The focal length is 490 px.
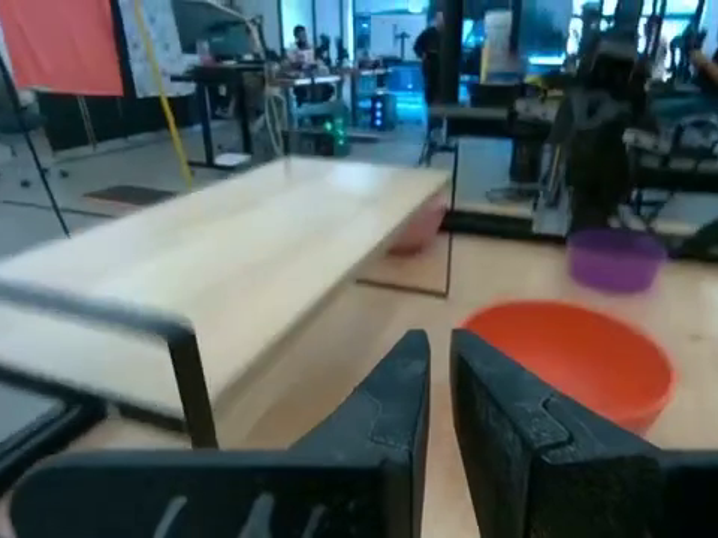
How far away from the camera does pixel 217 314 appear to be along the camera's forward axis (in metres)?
0.227

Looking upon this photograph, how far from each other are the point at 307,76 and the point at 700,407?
13.884 feet

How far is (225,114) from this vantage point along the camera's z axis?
450.5 cm

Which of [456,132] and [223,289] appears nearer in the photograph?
[223,289]

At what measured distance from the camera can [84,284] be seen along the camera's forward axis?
253 millimetres

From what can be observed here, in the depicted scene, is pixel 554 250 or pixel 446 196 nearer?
pixel 446 196

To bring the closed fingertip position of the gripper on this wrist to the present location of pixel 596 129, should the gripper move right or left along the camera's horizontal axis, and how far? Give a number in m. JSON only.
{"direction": "right", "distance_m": 0.231}

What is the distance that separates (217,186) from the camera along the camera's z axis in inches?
16.97

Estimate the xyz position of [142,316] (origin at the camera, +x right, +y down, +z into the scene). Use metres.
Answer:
(-0.069, 0.015, 0.162)

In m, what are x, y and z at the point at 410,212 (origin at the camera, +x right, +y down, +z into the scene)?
(0.040, -0.043, 0.370)

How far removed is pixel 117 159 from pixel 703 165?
492.3 cm

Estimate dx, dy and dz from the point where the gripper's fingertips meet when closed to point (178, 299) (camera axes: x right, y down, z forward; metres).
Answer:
(-0.104, -0.005, 0.130)

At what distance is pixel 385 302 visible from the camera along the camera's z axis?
0.546 m

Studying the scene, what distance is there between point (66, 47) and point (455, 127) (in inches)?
193.88

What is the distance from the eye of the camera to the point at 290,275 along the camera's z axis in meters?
0.265

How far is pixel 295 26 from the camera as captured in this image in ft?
13.457

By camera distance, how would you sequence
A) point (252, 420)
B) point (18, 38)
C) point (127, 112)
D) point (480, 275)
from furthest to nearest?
1. point (127, 112)
2. point (18, 38)
3. point (480, 275)
4. point (252, 420)

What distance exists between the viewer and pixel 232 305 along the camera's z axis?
0.769ft

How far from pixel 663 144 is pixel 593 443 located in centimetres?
54.6

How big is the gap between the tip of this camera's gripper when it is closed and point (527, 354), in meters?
0.310

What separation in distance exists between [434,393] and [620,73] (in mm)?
397

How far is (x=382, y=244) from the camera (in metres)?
0.321

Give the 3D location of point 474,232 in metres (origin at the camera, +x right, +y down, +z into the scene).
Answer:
(0.181, -0.057, 0.741)

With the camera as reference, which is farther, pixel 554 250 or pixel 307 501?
pixel 554 250

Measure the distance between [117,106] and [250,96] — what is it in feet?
6.067

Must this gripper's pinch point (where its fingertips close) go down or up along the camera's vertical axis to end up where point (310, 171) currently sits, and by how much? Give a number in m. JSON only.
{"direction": "up", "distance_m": 0.116}

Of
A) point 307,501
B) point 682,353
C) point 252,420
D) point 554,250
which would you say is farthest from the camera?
point 554,250
